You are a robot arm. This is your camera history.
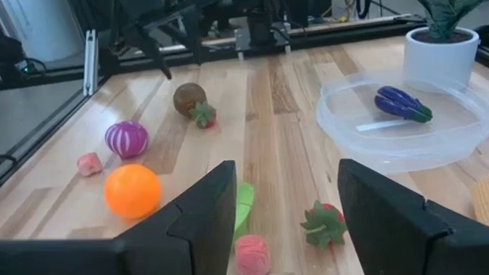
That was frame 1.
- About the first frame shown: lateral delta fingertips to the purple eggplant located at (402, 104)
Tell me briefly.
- For the purple eggplant located at (402, 104): 16.9 cm right.
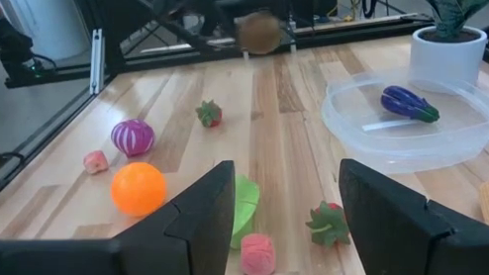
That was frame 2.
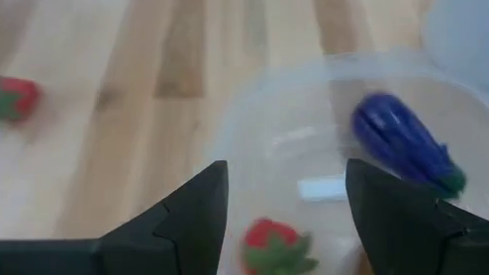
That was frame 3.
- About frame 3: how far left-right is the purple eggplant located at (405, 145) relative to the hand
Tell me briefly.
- 6.9 cm right, approximately.
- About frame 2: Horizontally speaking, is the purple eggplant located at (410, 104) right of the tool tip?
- Yes.
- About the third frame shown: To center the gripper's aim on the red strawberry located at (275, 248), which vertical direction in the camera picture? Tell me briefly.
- Down, in the camera frame.
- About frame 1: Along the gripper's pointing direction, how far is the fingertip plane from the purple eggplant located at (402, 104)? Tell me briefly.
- About 28.4 cm, forward only.
